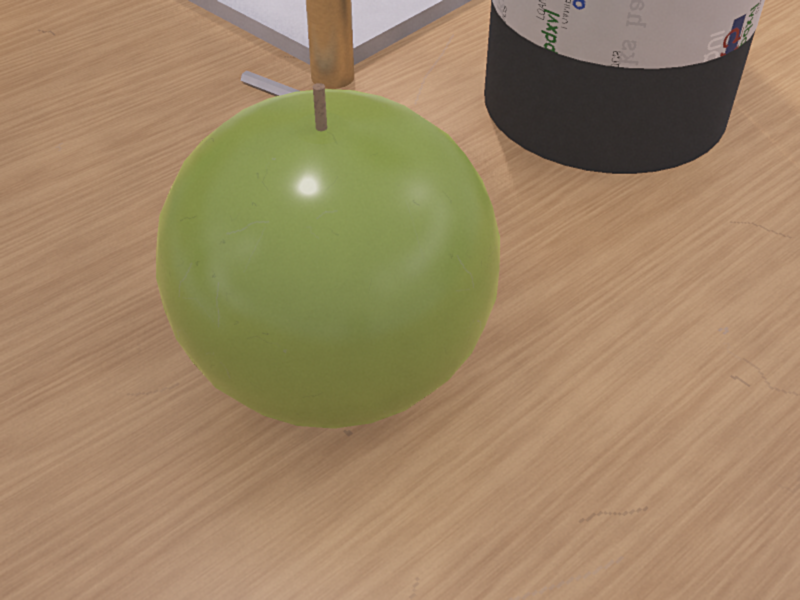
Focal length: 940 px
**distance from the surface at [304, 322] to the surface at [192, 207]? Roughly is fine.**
36 mm

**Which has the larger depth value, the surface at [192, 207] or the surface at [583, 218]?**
the surface at [583, 218]

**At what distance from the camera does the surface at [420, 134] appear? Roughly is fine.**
207 mm

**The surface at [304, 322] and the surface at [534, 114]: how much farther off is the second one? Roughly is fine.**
121 mm

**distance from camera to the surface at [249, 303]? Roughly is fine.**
190 mm

